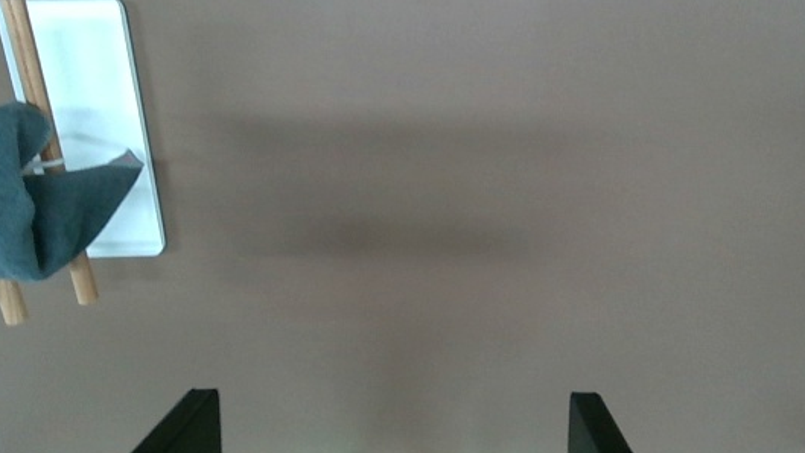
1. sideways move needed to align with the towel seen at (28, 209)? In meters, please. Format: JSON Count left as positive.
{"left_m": 0.256}
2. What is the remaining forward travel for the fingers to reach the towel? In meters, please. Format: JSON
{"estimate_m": 0.220}
